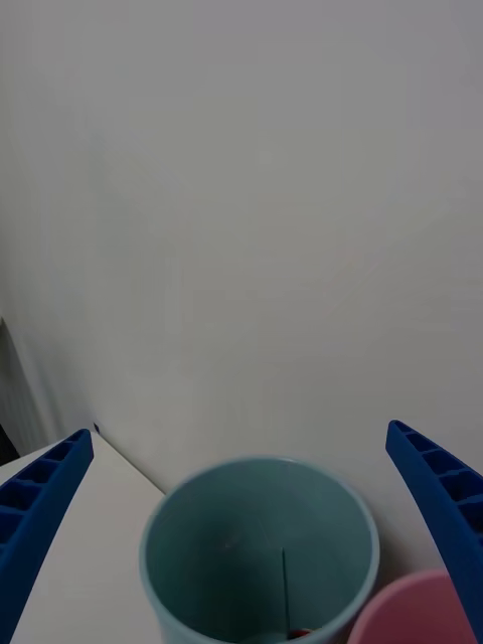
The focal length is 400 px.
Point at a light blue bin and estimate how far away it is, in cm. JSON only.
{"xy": [256, 548], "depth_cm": 37.4}
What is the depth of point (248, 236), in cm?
35.1
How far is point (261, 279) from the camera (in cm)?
35.3
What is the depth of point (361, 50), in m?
0.23
